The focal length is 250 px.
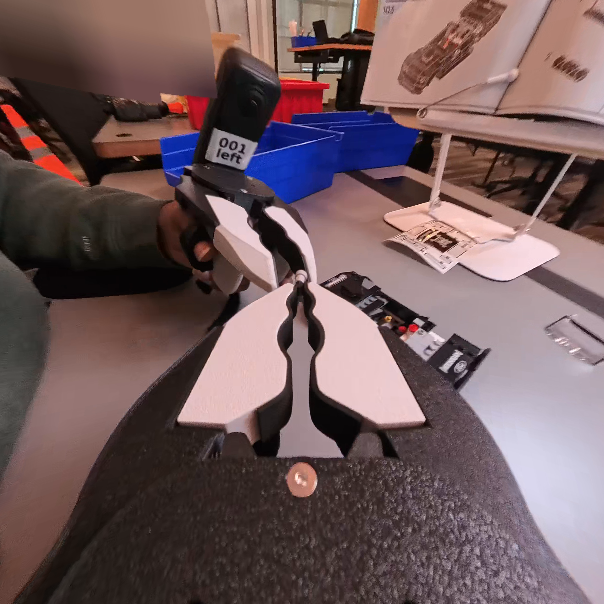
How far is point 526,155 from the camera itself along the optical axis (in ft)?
4.700

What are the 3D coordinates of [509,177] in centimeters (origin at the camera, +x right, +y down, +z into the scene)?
(230.2, -138.4, 281.2)

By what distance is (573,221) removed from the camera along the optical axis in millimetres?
1471

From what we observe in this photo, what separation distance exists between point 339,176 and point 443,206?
25.7 centimetres

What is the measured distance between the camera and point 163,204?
0.273 meters

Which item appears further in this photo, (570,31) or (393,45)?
(393,45)

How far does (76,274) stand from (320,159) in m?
0.434

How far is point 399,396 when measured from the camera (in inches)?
2.75

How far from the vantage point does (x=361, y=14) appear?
3.340 m

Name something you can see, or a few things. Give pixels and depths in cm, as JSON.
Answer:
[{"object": "white stand", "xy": [490, 242], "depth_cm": 39.7}, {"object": "red bin", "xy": [300, 98], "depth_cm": 75.0}, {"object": "dark green sleeve", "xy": [81, 228], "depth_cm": 27.5}, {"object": "sticker sheet", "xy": [431, 242], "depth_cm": 37.3}]

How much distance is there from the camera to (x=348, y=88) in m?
2.995

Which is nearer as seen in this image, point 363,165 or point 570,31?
point 570,31

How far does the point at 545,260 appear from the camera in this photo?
14.22 inches

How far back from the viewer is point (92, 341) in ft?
0.814

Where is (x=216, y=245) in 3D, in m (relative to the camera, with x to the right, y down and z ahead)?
(-0.056, -0.038, 0.167)

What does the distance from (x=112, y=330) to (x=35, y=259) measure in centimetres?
13.6

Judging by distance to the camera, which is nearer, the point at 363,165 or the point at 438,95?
the point at 438,95
